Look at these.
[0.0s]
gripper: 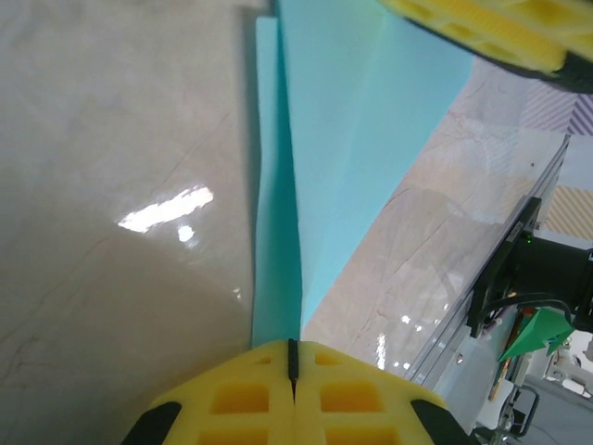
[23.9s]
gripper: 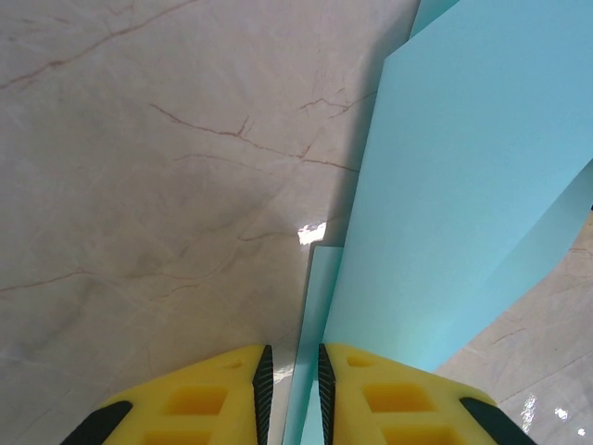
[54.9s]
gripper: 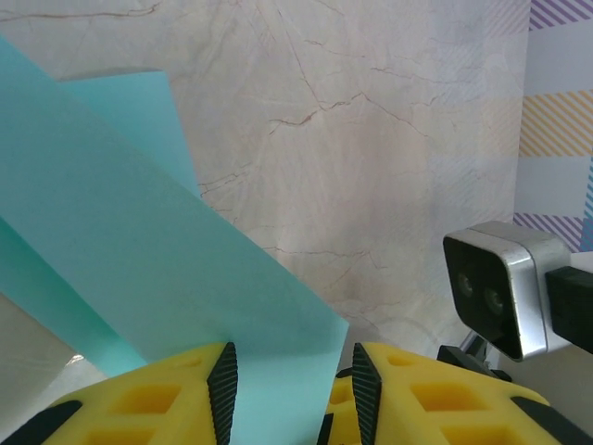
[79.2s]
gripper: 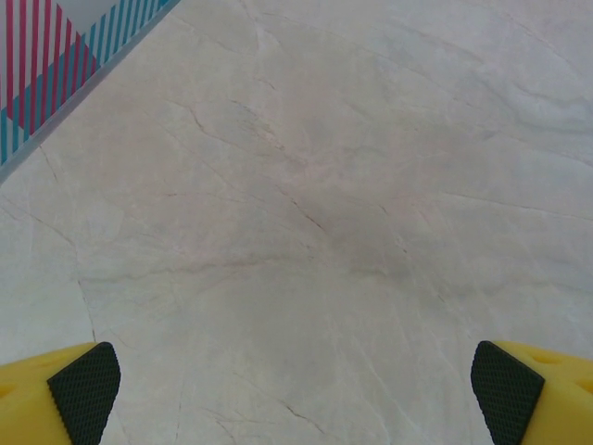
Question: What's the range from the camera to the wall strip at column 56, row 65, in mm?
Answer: 288 mm.

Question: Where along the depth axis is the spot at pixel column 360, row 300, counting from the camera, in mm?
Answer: 203 mm.

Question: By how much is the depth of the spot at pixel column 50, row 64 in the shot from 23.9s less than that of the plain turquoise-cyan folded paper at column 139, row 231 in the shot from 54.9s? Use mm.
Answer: 37 mm.

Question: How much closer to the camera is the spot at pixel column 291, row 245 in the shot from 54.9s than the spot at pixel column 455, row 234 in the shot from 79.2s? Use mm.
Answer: 56 mm.

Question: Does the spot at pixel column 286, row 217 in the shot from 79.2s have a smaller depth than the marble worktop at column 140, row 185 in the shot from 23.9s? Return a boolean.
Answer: False

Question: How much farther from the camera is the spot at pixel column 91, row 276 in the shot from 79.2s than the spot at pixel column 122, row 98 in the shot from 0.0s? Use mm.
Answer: 162 mm.

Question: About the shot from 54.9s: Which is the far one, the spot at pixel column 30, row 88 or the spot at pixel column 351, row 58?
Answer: The spot at pixel column 351, row 58.

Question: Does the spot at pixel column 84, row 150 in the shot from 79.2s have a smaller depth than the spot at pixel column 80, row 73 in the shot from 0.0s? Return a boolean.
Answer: False

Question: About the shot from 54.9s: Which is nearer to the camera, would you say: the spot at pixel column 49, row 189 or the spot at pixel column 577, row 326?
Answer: The spot at pixel column 49, row 189.

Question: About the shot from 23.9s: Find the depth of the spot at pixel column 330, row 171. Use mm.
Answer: 81 mm.

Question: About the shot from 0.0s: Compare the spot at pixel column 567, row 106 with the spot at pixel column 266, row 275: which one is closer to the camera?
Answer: The spot at pixel column 266, row 275.

